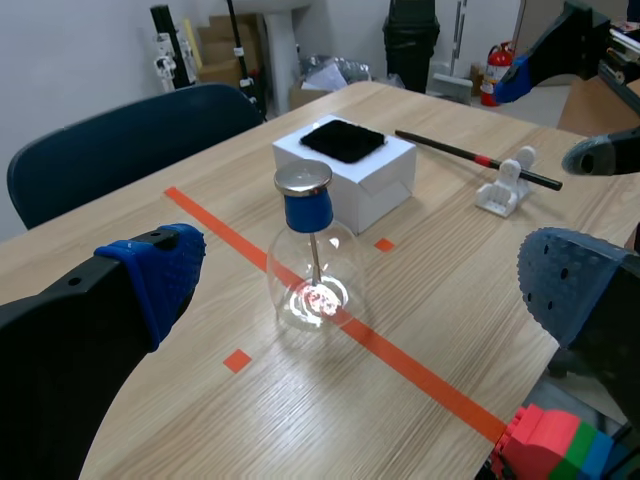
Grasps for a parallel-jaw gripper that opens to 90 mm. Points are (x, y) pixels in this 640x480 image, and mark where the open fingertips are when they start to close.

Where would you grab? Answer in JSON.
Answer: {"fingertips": [[489, 180], [563, 198]]}

